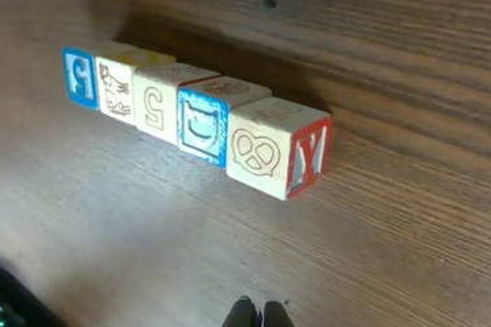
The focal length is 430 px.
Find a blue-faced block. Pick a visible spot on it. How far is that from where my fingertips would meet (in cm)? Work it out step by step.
Where the fingertips would meet: pixel (255, 321), depth ≈ 9.5 cm
Blue-faced block: pixel (209, 98), depth ≈ 17.6 cm
Ahead = object depth − fingertip depth = 17.6 − 9.5 = 8.1 cm
Right of the fingertips ≈ -1.9 cm
Down from the fingertips ≈ -6.2 cm
Total distance = √(ahead² + right² + down²) = √(8.1² + (-1.9)² + (-6.2)²) = 10.4 cm
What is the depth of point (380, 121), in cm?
16.5
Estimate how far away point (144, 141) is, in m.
0.26
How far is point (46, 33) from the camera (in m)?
0.30
